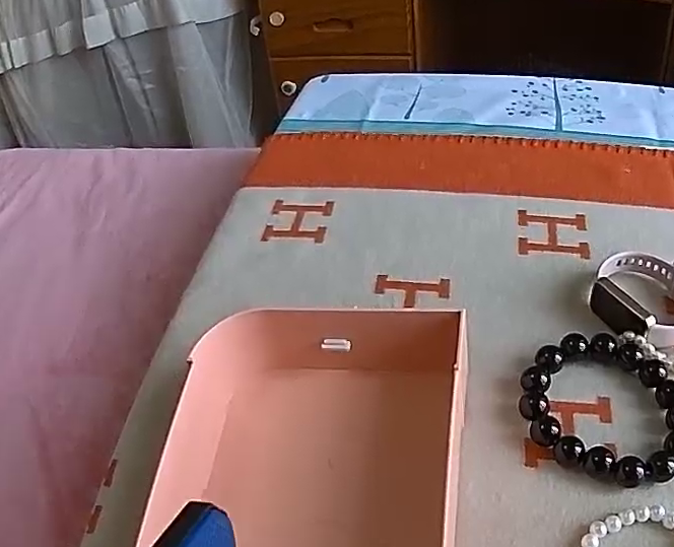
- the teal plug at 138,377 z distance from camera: Can't see any teal plug.
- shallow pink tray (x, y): 300,355
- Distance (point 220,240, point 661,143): 34.7 cm.
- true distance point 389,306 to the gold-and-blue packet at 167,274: Not in view.
